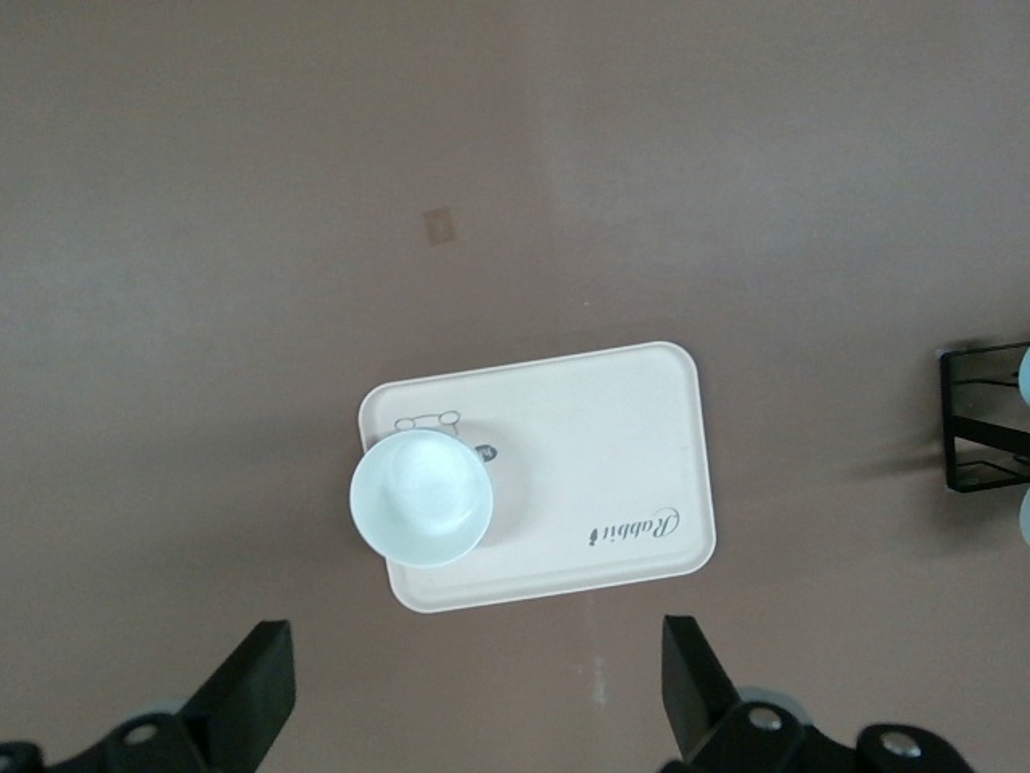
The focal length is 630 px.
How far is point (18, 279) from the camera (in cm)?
55.2
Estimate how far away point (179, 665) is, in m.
0.603
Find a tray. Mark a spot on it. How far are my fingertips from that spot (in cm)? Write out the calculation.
Where the fingertips would meet: at (480, 629), depth ~ 16.4 cm
Tray: at (591, 438), depth ~ 57.3 cm
Forward = object depth - fingertip depth = 57.3 - 16.4 = 40.9 cm
Right of the fingertips ~ 7.6 cm
Down from the fingertips ~ -2.1 cm
Straight-line distance = sqrt(forward**2 + right**2 + down**2) = sqrt(40.9**2 + 7.6**2 + (-2.1)**2) = 41.7 cm
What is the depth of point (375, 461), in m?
0.534
